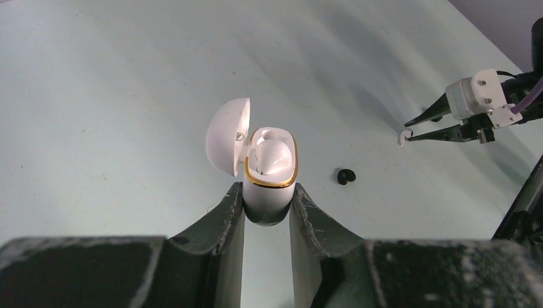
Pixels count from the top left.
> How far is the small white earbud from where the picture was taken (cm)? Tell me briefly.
Looks like 11.2 centimetres.
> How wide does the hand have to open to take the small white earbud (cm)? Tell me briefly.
Maybe 1.5 centimetres.
